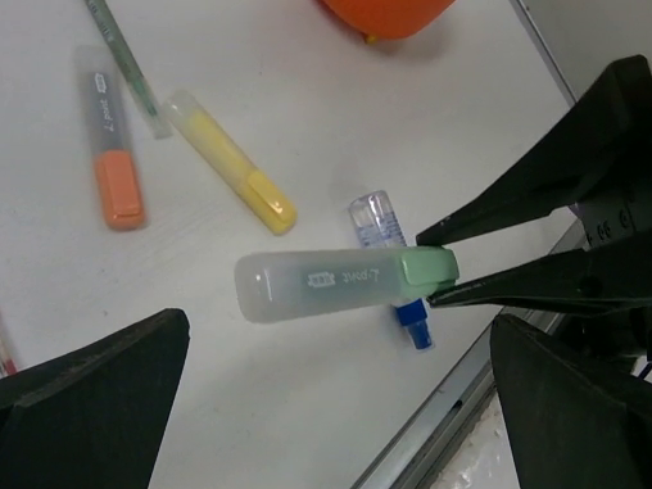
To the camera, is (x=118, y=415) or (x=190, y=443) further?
(x=190, y=443)

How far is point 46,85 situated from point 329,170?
198mm

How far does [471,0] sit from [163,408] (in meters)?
0.58

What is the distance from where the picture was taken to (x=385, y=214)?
0.39 meters

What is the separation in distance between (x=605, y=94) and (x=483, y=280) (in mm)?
85

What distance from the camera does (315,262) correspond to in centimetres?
18.2

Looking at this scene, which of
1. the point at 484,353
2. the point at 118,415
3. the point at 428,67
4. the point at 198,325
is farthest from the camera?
the point at 428,67

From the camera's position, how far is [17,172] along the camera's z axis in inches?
11.59

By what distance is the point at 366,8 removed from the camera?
1.363ft

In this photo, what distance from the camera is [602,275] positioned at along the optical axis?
169mm

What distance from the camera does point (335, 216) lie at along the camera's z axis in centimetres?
39.7

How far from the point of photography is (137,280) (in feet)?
1.02

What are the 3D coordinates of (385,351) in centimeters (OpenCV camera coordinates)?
(4.7, 8.3, 38.8)

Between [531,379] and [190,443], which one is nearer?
[531,379]

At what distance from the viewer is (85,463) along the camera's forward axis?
0.10 meters

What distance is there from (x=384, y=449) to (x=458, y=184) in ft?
0.83

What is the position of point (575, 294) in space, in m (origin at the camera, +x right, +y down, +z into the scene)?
(0.092, 0.018, 0.178)

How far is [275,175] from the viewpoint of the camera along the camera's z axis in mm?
379

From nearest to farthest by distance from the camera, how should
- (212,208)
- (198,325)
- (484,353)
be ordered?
(198,325), (212,208), (484,353)

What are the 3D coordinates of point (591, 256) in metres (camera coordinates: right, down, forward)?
(0.094, 0.004, 0.173)

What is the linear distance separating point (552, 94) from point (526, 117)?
0.246ft

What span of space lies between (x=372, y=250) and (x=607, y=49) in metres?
0.67

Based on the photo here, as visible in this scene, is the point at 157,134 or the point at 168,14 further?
the point at 168,14
